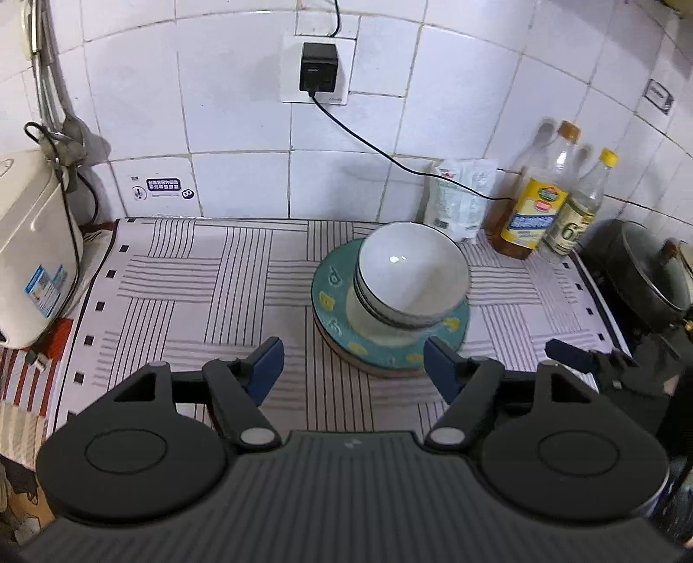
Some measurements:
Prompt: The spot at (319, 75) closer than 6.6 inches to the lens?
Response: No.

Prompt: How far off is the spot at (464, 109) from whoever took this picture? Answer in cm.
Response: 40.2 centimetres.

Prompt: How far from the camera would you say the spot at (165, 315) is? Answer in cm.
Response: 37.7 centimetres.

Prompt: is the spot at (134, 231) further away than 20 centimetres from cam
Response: Yes.

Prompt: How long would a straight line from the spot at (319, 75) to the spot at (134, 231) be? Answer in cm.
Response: 38.9 centimetres.

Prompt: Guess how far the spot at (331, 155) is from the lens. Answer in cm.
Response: 45.2 centimetres.

